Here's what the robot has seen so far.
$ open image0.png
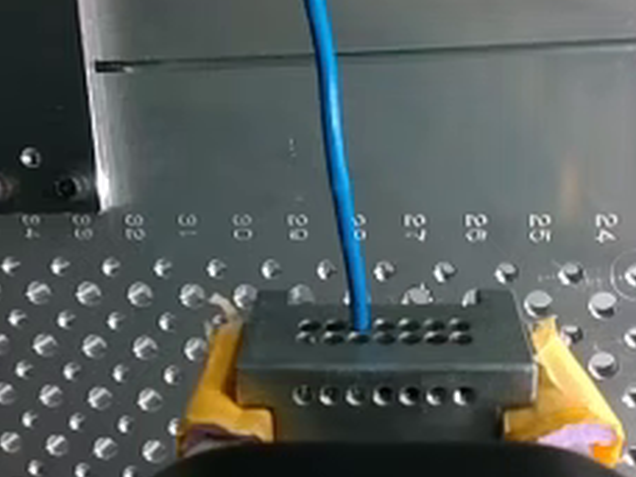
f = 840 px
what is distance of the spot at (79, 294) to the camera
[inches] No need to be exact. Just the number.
12
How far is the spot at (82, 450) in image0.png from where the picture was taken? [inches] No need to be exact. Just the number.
13
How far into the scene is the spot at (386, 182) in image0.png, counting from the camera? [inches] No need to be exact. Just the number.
11
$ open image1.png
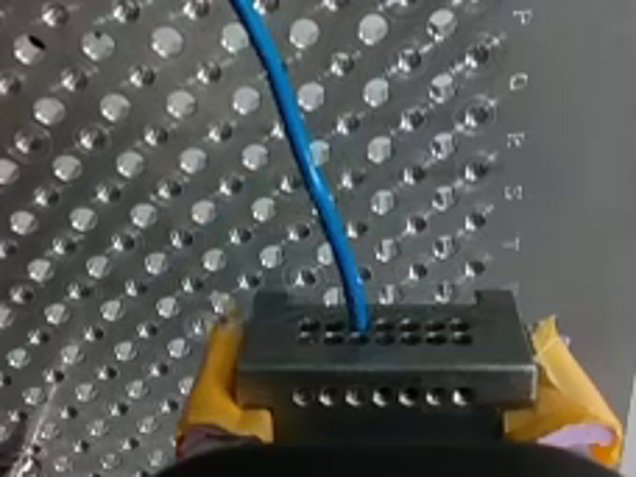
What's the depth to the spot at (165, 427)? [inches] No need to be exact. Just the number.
14
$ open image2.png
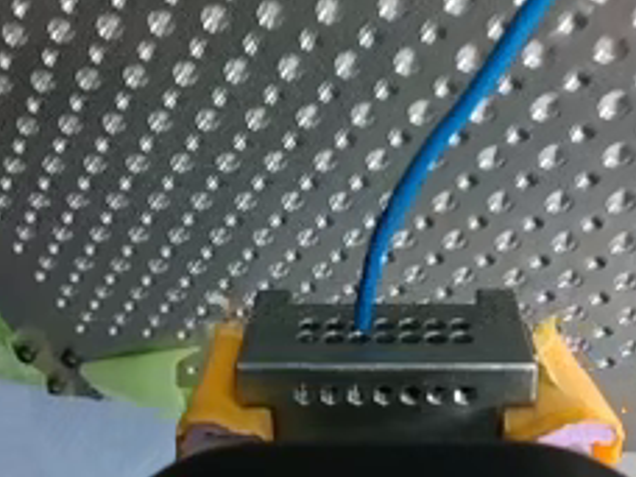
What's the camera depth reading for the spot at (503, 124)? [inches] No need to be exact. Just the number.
10
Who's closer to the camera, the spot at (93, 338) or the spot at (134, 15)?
spot at (134, 15)
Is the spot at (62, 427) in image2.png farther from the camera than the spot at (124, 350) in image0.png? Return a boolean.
True
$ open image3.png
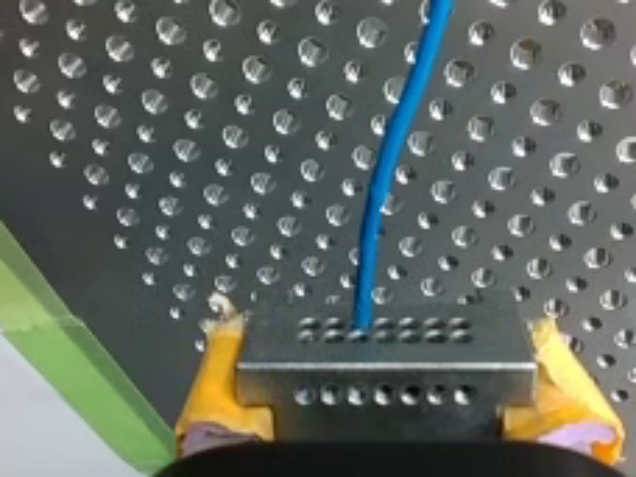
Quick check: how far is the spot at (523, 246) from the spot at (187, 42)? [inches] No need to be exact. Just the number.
5
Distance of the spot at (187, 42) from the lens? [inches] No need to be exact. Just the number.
10
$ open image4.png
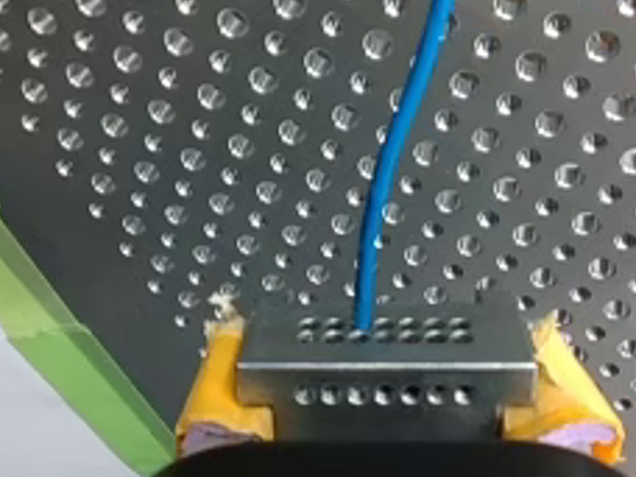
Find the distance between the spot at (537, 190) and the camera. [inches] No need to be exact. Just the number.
11
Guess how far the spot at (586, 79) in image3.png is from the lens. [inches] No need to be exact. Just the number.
9
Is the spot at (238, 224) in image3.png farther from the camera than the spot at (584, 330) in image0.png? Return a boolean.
True
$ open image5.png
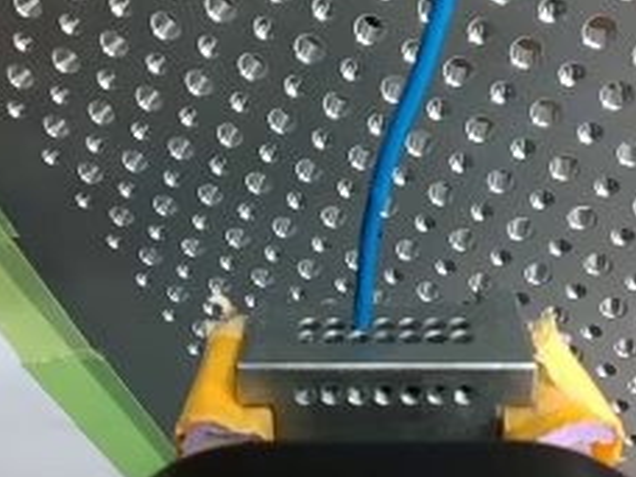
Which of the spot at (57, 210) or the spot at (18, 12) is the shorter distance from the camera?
spot at (18, 12)
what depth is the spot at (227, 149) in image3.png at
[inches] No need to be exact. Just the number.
11
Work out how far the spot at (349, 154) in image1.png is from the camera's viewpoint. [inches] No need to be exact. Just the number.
11
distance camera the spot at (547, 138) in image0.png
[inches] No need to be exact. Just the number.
10
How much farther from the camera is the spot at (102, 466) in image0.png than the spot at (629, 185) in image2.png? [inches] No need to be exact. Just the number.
2
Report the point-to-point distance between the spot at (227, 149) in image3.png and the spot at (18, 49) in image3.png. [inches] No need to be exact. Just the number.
3
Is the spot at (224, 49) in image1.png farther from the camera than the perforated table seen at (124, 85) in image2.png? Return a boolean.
False
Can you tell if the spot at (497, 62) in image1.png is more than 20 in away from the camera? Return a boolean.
False
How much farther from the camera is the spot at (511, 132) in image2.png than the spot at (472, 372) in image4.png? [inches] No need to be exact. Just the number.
6
